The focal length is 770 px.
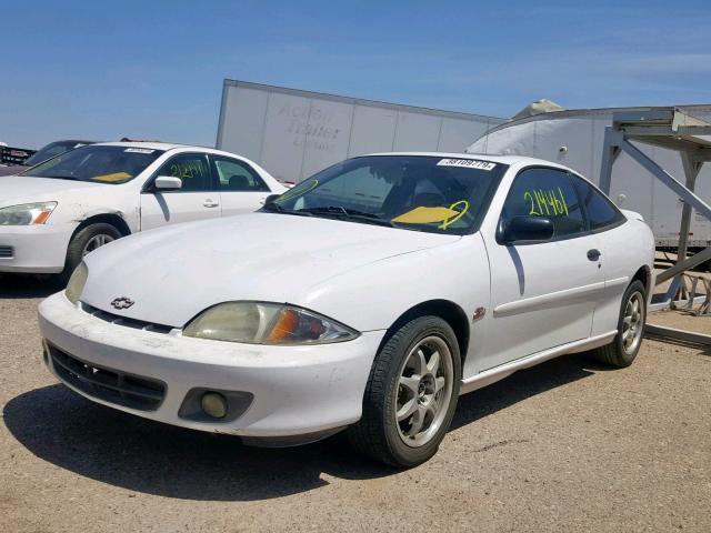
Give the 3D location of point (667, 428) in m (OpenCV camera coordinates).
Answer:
(1.80, 0.93, 4.47)

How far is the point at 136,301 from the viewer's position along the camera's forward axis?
325cm

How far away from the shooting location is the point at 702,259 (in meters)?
7.38

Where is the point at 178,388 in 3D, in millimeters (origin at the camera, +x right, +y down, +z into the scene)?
(-681, 468, 2975)

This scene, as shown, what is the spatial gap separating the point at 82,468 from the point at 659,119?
5.87 metres

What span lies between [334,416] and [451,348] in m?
0.80

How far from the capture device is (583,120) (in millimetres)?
13336

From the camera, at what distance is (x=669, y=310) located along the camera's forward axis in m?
8.85

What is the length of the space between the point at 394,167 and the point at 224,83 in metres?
14.2

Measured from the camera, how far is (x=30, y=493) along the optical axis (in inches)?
117

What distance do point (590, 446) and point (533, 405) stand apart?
2.24 feet

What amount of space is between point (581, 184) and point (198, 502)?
136 inches

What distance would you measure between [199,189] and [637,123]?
441 cm

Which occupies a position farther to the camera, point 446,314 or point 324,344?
point 446,314

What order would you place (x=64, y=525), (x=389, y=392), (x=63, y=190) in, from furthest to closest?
1. (x=63, y=190)
2. (x=389, y=392)
3. (x=64, y=525)

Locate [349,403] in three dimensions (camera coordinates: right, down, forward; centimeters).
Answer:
(-2, 56, 313)

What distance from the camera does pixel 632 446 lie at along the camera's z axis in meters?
4.11

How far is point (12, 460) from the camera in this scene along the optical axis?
326 cm

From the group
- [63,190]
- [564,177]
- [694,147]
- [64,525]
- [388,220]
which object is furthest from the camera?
[694,147]

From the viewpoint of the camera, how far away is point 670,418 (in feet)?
15.3

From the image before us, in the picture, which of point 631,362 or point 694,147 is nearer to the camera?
point 631,362

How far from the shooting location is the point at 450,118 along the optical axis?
1795cm

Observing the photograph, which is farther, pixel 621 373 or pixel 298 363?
pixel 621 373
